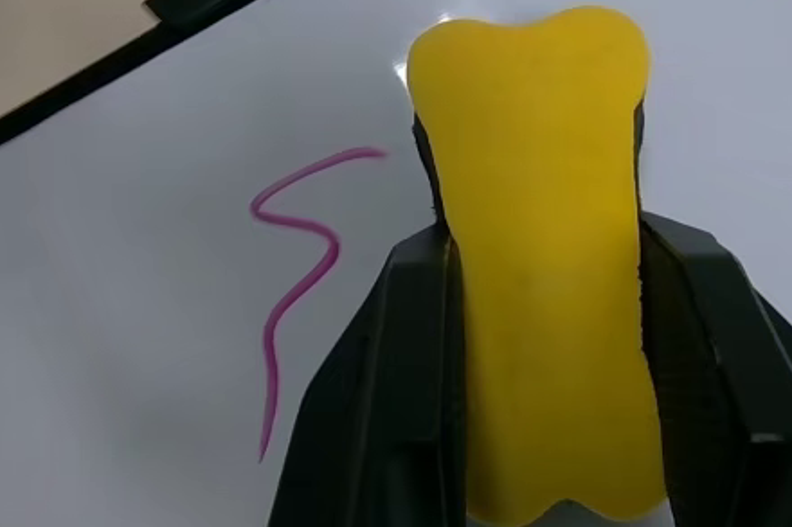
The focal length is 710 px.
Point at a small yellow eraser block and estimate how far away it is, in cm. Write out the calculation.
Pixel: (524, 108)
Edges: (524, 26), (556, 501)
Span in the image = sqrt((556 - 524)^2 + (501 - 26)^2) = 476 px
Physical span: about 6.3 cm
Distance from the camera = focal length * physical span / span in the image = 710 * 6.3 / 476 = 9.4 cm
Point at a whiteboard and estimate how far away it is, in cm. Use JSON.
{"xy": [96, 276], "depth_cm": 11.4}
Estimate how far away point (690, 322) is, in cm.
7.4
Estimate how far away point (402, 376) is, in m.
0.07
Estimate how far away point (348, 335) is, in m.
0.07
